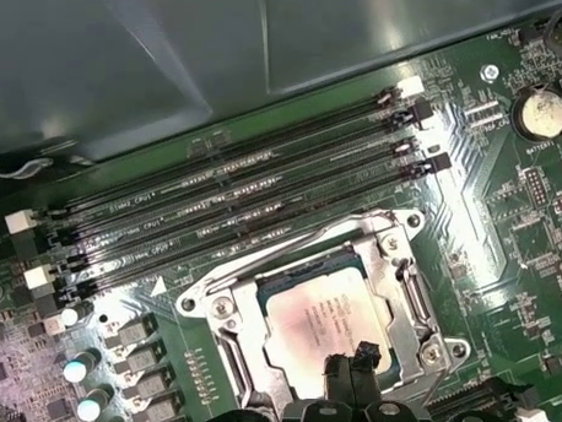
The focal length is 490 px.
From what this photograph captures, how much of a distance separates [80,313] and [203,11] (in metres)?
0.137

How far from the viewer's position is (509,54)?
196 millimetres

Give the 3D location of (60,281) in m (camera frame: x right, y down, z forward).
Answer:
(-0.079, 0.025, 0.182)

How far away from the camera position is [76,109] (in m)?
0.135

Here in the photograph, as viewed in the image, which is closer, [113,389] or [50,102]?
[50,102]

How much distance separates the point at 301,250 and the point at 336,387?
0.069 metres

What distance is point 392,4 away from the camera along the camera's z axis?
0.127 m

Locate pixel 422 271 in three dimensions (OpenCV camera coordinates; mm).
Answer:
(58, 25, 196)

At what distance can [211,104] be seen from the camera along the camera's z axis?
17.1 centimetres

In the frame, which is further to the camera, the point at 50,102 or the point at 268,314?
the point at 268,314

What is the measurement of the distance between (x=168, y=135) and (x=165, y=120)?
0.020 m

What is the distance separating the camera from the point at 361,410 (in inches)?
4.57

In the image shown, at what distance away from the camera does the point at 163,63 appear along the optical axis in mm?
117

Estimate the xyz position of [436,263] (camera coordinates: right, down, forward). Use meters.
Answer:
(0.064, 0.021, 0.196)

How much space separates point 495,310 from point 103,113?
165 millimetres

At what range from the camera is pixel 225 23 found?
0.104 m

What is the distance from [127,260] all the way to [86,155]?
1.70 inches

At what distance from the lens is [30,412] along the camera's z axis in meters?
0.195

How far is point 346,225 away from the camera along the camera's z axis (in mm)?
193

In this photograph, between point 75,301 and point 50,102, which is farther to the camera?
point 75,301

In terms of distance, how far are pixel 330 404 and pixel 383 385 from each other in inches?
3.42
